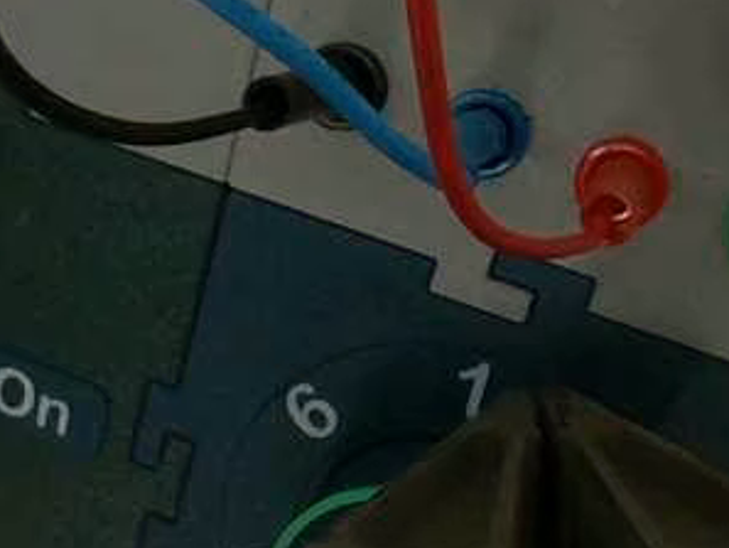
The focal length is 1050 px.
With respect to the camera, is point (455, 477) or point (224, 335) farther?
point (224, 335)

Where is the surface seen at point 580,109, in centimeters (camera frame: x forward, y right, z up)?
(15.0, 3.2, 2.4)

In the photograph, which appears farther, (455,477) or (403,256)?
(403,256)

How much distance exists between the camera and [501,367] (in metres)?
0.163

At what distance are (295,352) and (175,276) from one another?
0.024 m

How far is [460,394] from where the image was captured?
0.166 meters

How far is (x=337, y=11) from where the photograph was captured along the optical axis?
0.158 m

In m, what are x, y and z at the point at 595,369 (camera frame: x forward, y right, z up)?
(0.159, 0.036, -0.015)

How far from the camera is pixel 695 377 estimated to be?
0.505ft

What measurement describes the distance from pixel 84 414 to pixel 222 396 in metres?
0.026

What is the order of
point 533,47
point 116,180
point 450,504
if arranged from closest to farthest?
point 450,504
point 533,47
point 116,180

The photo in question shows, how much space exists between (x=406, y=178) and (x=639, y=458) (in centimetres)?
7.3

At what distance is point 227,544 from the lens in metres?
0.185

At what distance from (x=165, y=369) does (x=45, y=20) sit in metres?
0.060

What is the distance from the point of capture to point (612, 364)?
158 millimetres

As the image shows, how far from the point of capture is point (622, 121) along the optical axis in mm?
149

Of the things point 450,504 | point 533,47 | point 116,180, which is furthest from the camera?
point 116,180

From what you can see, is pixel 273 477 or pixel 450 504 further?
pixel 273 477

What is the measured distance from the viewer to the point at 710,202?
14.8cm

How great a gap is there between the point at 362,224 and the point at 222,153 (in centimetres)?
2.5

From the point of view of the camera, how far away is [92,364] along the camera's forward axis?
0.608 ft

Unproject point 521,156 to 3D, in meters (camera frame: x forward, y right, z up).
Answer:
(0.153, 0.024, 0.018)
